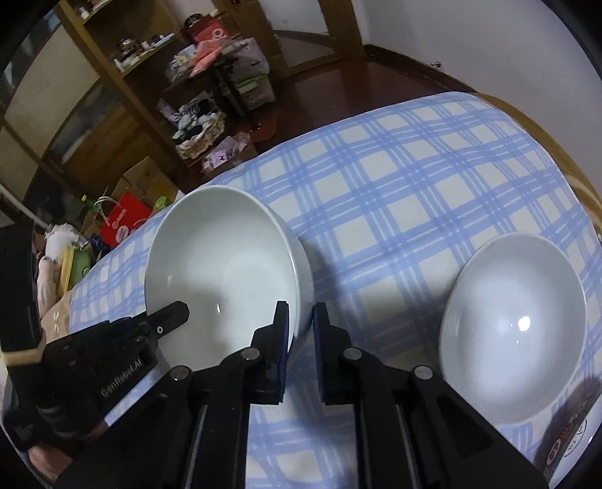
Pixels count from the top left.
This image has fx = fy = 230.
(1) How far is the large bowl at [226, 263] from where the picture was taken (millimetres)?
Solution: 183
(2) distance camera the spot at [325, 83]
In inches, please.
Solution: 48.6
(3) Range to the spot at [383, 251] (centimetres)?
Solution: 17.2
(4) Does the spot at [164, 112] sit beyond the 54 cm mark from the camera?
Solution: Yep.
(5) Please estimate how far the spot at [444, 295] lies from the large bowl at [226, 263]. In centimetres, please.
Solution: 17.0
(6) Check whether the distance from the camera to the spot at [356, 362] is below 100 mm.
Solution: Yep.
